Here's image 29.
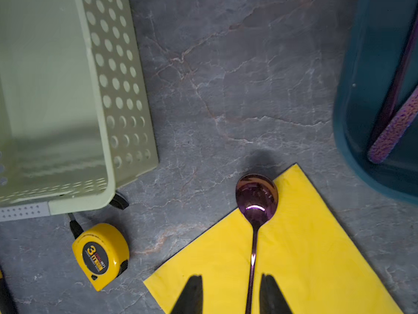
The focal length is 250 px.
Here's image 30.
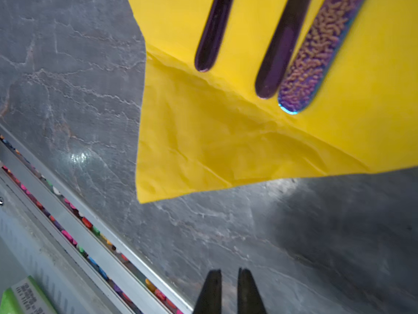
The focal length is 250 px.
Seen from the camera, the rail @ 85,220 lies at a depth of 22.1 cm.
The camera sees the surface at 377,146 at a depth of 8.9 cm.
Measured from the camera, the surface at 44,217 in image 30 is 25.8 cm away.
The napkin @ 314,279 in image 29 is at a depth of 23.2 cm.
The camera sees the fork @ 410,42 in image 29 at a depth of 18.0 cm.
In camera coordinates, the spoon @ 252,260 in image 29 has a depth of 24.8 cm.
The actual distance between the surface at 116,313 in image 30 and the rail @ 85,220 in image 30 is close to 7.4 cm.
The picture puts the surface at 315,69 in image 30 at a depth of 9.2 cm.
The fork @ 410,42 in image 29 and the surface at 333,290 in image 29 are 20.8 cm apart.
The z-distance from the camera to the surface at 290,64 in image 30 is 10.0 cm.
